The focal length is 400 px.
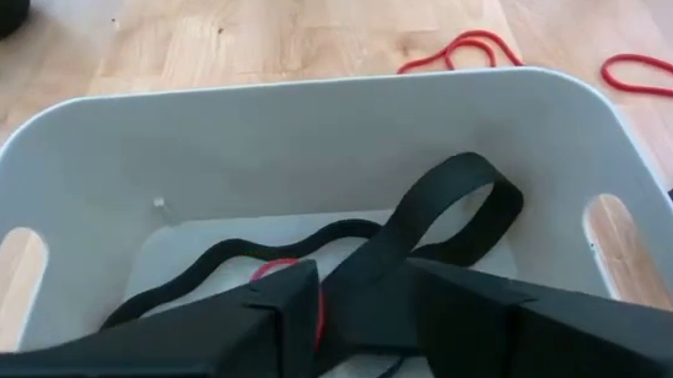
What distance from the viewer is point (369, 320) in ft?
0.518

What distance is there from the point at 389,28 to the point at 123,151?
202 millimetres

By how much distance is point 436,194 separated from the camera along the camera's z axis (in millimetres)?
151

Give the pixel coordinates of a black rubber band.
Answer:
(447, 212)

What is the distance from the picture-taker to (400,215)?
0.524 ft

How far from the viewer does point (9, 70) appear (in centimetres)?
27.0

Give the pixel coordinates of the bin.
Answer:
(292, 125)

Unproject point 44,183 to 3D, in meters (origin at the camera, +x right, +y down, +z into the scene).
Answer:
(-0.100, -0.002, 0.132)

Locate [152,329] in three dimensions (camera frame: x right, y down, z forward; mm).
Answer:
(-25, 19, 52)

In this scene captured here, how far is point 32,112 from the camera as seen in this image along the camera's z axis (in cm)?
24.8

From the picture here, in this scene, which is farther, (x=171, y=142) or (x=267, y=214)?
(x=267, y=214)

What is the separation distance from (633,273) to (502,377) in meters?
0.161

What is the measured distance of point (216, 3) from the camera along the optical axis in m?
0.304

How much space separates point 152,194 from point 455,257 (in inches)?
5.40

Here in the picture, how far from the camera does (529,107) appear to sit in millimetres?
142

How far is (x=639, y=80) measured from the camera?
24.8 cm

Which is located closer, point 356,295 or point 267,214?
point 356,295

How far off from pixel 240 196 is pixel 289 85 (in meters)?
0.066
